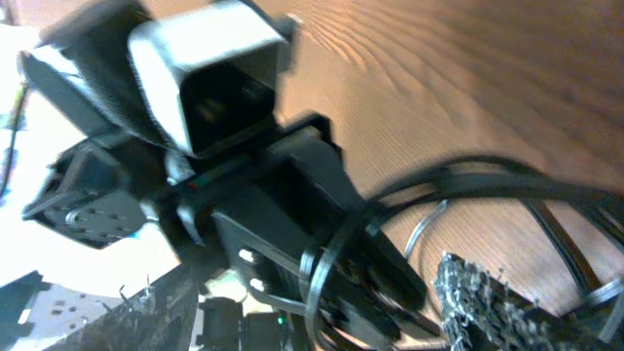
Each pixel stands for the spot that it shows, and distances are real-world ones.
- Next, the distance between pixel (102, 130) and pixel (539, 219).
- Somewhere around 25 centimeters.
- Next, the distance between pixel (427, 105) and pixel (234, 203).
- Somewhere around 20 centimeters.
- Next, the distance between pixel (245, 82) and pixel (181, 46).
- Somewhere around 2 centimeters.
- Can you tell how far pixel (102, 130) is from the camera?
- Around 19 centimeters.
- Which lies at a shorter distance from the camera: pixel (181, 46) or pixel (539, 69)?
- The closer one is pixel (181, 46).
